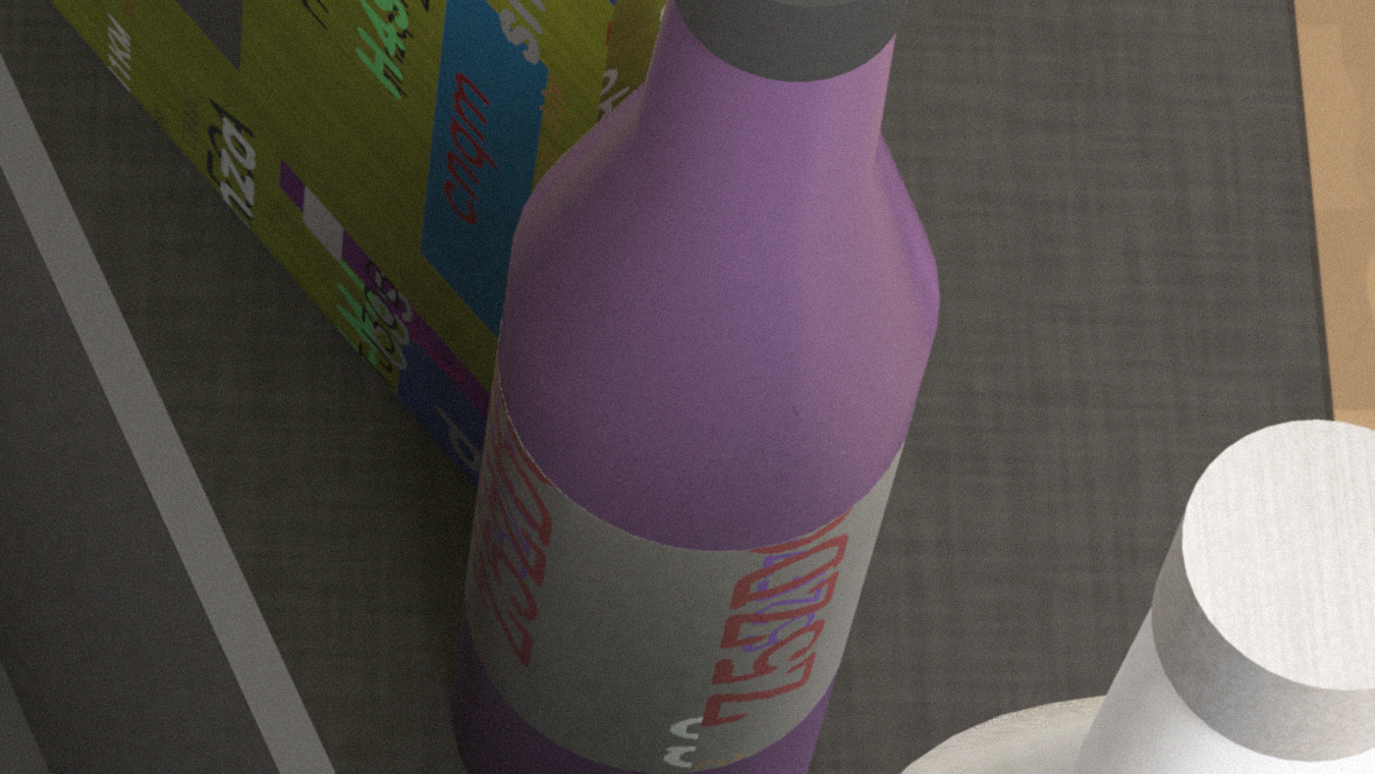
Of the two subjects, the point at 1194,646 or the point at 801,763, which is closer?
the point at 1194,646

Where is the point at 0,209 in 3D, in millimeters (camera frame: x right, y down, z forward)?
(-91, -24, 665)

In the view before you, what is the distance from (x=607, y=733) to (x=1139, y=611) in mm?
117

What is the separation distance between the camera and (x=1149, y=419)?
84.9 cm

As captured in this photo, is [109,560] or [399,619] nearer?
[109,560]

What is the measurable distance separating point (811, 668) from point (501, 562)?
0.168ft

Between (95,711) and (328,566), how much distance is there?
9.5cm

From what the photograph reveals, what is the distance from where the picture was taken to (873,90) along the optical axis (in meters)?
0.634

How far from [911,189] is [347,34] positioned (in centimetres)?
13.7

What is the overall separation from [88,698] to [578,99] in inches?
4.54

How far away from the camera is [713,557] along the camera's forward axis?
2.299 feet

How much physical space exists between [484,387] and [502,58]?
0.091 metres

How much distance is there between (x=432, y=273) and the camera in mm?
792

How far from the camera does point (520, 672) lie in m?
0.756

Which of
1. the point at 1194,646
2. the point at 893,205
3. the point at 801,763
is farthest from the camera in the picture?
the point at 801,763

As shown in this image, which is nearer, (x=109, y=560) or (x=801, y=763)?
(x=109, y=560)

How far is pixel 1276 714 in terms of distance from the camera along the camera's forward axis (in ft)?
1.626

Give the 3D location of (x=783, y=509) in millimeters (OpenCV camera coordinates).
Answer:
(13, 17, 691)

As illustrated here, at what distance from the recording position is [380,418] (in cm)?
83.5

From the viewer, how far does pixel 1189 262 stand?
0.865 m

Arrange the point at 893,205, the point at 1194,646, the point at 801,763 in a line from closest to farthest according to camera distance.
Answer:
the point at 1194,646 → the point at 893,205 → the point at 801,763

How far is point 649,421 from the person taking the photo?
67.5cm

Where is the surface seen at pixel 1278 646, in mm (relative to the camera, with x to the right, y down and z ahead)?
(58, 25, 491)
